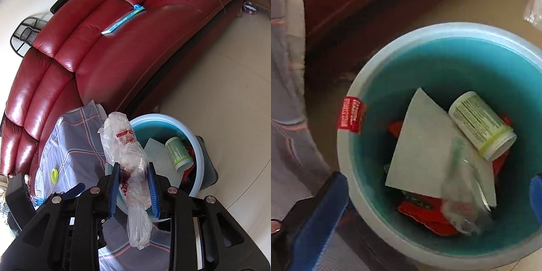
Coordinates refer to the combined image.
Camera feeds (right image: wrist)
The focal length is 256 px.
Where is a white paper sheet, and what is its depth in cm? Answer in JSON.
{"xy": [422, 146], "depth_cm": 29.3}
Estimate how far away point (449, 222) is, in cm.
25.9
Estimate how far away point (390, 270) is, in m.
0.197
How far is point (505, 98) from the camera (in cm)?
33.0
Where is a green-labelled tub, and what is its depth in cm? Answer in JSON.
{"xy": [482, 126], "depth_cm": 31.7}
